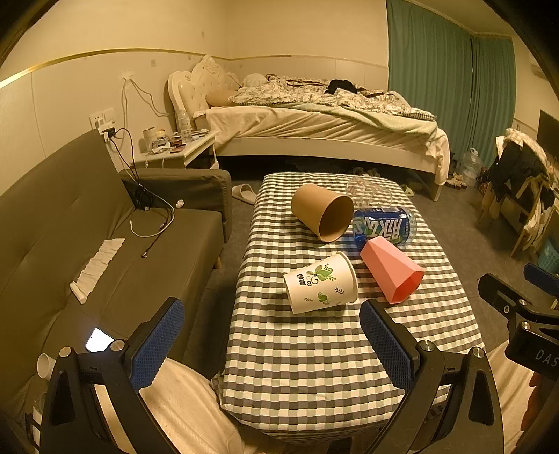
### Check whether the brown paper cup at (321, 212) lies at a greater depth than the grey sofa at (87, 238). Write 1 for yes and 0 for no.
0

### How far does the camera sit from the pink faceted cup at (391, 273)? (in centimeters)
Its depth is about 25.3 centimeters.

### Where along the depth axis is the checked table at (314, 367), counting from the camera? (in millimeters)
That's 216 millimeters.

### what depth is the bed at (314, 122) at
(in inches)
That's 50.1 inches.

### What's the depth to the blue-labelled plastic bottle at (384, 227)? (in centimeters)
It's about 32.0 centimeters away.

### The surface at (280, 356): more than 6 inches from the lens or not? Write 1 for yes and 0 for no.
1

